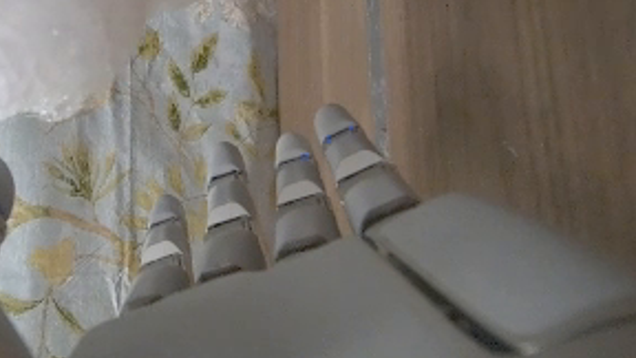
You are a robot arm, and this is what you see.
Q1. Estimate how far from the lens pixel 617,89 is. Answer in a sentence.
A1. That's 15.9 cm.

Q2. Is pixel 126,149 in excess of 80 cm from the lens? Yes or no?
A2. No.

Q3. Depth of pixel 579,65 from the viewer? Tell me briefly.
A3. Maybe 17.0 cm.

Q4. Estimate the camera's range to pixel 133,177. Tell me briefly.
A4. 47.0 cm from the camera.

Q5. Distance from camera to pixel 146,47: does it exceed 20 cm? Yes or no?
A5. Yes.

